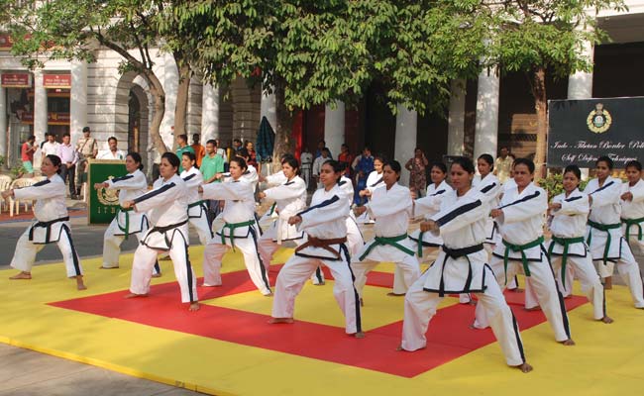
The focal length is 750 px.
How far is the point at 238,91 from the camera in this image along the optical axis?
2870 cm

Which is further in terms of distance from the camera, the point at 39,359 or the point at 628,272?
the point at 628,272

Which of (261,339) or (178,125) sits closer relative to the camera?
(261,339)

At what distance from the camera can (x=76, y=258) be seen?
8.44 metres

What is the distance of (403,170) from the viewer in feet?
74.8

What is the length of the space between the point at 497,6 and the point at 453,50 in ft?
4.80

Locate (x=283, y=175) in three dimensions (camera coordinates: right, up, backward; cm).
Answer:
(-50, 29, -976)

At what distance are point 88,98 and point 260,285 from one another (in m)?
21.3

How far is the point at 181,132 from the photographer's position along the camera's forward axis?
1605 cm

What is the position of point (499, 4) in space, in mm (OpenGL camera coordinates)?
(3453, 3761, -14562)

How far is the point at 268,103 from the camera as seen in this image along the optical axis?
23.9 m

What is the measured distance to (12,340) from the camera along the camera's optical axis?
626 centimetres

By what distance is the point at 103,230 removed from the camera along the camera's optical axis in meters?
14.2

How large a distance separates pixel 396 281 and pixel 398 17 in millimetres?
7787

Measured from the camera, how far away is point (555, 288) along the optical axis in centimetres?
649

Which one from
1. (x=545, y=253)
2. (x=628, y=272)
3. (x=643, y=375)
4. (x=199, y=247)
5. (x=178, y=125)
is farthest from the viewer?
(x=178, y=125)

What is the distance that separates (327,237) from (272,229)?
249 centimetres

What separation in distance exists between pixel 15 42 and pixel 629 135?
1472 centimetres

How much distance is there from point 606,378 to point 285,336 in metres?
2.65

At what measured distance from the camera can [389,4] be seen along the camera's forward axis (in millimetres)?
14258

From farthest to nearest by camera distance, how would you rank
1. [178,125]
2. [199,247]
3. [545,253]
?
[178,125], [199,247], [545,253]

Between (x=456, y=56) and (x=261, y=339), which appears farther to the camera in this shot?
(x=456, y=56)

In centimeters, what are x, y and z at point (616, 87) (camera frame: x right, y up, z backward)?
(885, 332, -2253)
